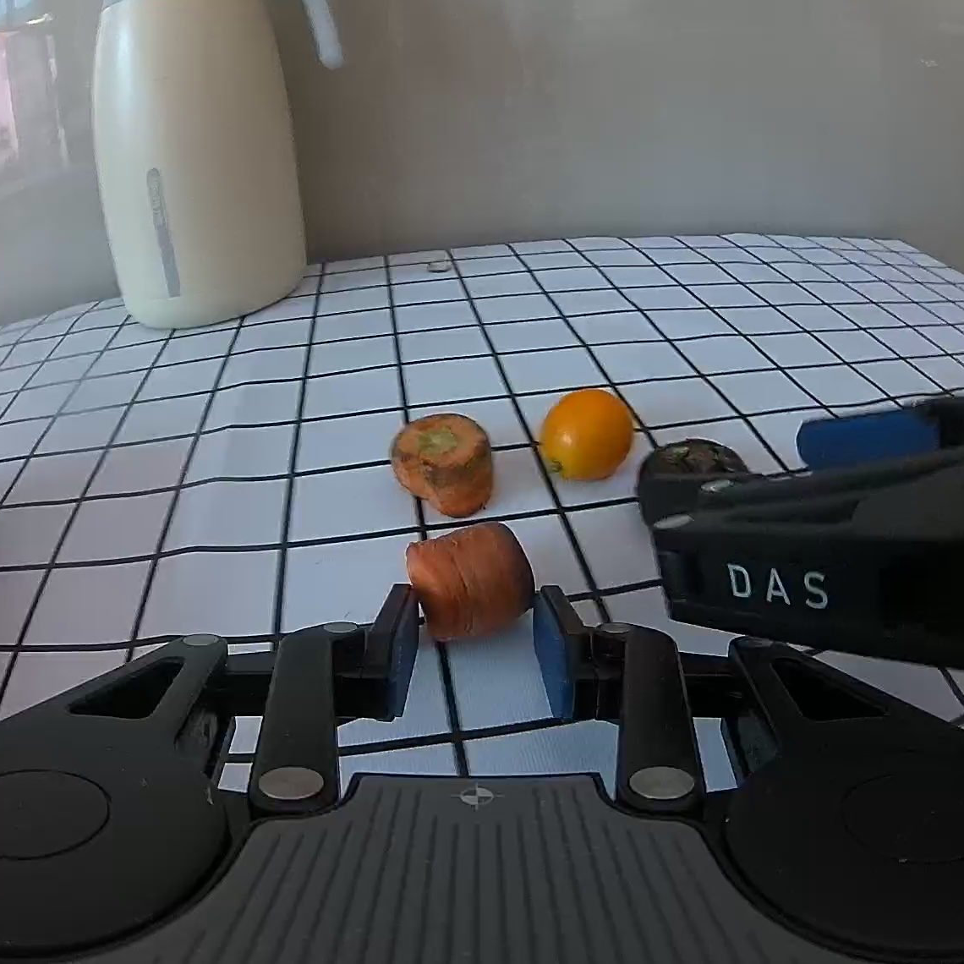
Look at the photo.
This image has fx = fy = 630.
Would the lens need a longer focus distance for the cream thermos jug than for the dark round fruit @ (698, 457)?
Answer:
yes
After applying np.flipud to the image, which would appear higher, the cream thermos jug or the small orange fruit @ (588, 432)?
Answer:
the small orange fruit
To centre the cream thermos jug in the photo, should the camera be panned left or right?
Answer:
left
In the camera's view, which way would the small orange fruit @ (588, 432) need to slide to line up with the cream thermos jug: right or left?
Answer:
left
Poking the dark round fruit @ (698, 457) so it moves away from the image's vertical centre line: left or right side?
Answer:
left
